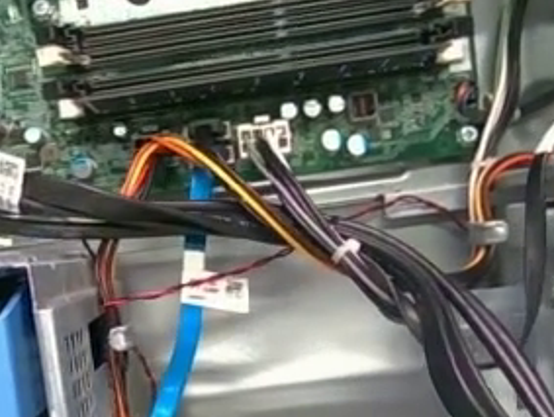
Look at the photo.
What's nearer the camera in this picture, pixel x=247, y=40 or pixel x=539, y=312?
pixel x=539, y=312
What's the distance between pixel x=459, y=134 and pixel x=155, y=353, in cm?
14.9
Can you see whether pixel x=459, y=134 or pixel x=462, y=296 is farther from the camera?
pixel x=459, y=134
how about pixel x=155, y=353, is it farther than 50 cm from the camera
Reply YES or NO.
NO
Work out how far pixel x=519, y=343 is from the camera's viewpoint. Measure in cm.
24.0
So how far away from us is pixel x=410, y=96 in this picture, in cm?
31.6
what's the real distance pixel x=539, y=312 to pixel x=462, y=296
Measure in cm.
2.3
